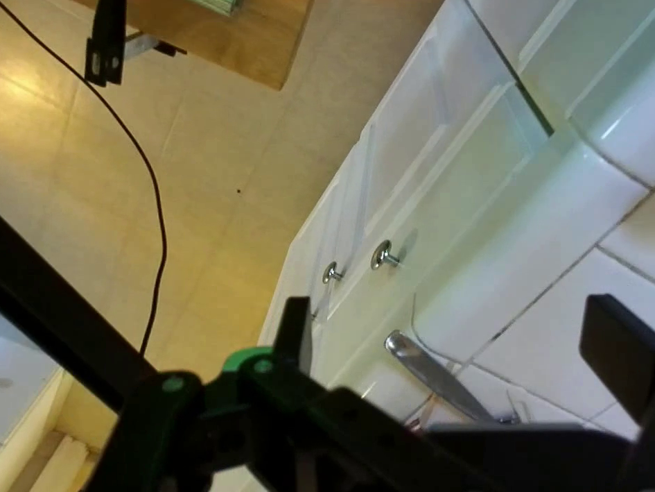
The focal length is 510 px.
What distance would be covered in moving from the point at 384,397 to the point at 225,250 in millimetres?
1121

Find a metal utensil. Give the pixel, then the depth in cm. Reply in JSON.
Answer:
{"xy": [436, 375], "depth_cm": 32.1}

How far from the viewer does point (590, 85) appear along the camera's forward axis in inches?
11.48

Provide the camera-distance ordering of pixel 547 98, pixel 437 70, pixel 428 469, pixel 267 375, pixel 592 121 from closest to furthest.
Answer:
pixel 428 469, pixel 267 375, pixel 592 121, pixel 547 98, pixel 437 70

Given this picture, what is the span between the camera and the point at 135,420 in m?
0.099

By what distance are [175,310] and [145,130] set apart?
56.2cm

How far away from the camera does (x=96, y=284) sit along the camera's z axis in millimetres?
1561

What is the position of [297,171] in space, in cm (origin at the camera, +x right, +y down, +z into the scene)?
(-7.5, -18.5, 127.4)

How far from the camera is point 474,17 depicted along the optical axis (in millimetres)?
665

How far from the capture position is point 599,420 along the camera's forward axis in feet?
1.135

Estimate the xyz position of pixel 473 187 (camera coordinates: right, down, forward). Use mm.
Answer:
(110, -44, 376)

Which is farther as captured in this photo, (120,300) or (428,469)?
(120,300)

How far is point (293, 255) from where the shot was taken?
41.74 inches

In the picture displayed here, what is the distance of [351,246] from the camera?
0.638m

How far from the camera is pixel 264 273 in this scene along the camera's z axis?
4.753 feet

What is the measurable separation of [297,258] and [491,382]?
0.686 m

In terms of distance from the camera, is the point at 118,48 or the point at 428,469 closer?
the point at 428,469

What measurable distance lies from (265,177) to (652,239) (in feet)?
3.588
